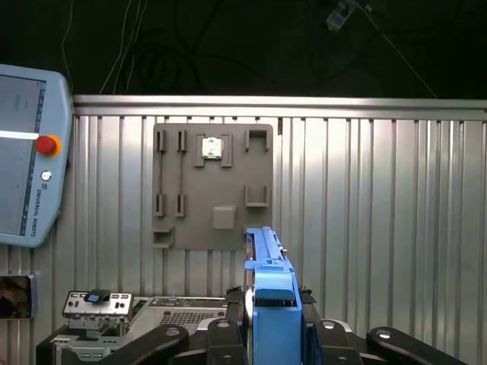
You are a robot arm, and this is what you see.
1. From the camera, how far is the plate?
1: 13 inches 2: 21 inches
2: 21 inches
2. Could you tell me the width of the plate?
1: 17 inches 2: 8 inches 3: 12 inches
2: 8 inches
3. Which is nearer to us in this shot, the teach pendant or the disk?
1: the disk 2: the teach pendant
1: the disk
